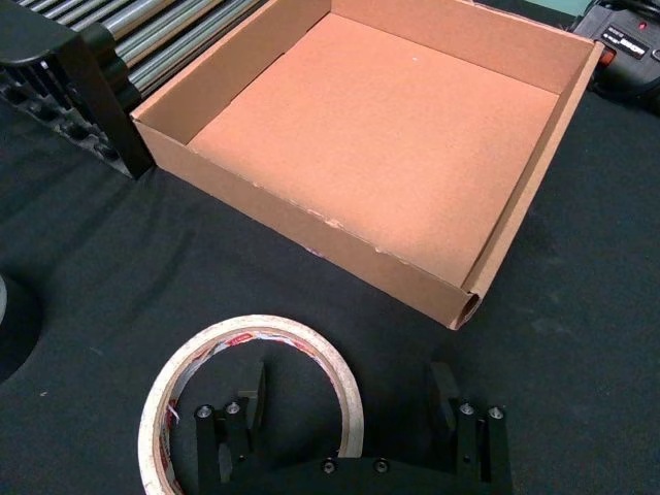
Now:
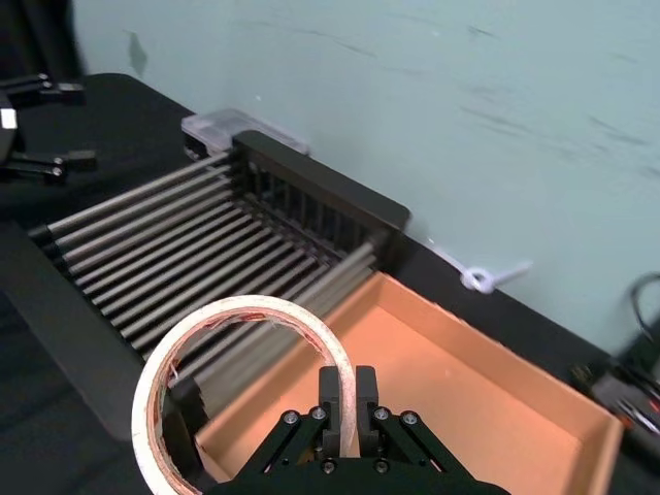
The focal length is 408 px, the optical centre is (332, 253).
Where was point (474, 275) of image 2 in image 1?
out of view
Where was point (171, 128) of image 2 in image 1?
out of view
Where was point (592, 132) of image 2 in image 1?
out of view
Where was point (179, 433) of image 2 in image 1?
[103, 90]
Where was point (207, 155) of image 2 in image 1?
out of view
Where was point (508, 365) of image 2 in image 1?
[481, 27]
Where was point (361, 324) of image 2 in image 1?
[315, 31]
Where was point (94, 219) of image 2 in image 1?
out of view
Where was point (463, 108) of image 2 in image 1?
out of view
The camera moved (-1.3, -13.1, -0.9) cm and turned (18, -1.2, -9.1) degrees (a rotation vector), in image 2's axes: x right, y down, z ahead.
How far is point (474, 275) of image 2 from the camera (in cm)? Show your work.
In image 1: out of view, so can't triangulate
Depth: about 40.9 cm
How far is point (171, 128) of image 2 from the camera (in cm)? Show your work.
In image 1: out of view, so can't triangulate
Depth: about 62.3 cm
